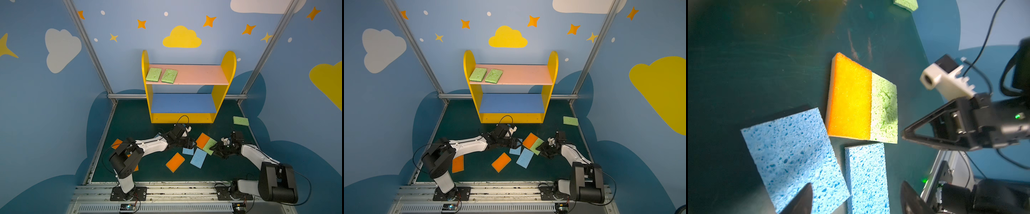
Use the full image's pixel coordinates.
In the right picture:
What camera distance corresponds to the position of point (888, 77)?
273 millimetres

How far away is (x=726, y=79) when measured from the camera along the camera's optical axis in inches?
4.64

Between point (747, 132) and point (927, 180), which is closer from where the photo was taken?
point (747, 132)

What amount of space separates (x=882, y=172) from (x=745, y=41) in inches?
9.66

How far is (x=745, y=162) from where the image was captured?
0.118m

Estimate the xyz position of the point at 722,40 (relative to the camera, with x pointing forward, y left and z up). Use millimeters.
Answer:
(120, 134, 73)

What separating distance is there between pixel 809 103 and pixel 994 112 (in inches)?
9.19

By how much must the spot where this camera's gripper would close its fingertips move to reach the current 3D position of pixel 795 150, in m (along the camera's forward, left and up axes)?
(0.037, 0.066, 0.017)

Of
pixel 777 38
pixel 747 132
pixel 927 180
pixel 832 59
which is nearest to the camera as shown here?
pixel 747 132

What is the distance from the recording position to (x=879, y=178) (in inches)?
7.88

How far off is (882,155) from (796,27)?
223mm

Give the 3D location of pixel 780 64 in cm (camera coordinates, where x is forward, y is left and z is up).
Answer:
(14.7, 9.4, 6.1)

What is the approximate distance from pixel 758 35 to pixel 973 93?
0.289m

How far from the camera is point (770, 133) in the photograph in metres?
0.121

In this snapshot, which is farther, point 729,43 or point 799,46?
point 799,46

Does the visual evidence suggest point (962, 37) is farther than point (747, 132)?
Yes

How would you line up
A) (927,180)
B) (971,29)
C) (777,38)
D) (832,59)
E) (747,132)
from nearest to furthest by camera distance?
(747,132)
(777,38)
(832,59)
(927,180)
(971,29)

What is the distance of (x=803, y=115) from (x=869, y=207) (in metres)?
0.157

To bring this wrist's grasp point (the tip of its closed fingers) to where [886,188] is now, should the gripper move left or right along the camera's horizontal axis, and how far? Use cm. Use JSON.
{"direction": "right", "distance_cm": 5.2}

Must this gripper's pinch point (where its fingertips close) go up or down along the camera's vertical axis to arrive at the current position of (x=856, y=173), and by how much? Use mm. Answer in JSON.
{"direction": "down", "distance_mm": 24}

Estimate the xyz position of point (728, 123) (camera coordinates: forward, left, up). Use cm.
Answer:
(11.5, 12.3, -0.5)

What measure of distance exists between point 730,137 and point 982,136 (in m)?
0.285

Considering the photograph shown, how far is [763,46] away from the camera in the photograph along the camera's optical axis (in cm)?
13.9

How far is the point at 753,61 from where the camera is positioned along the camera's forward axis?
132mm

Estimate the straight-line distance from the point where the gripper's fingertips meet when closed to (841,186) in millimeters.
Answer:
71

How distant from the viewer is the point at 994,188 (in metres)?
0.251

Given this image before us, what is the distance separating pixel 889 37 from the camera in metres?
0.297
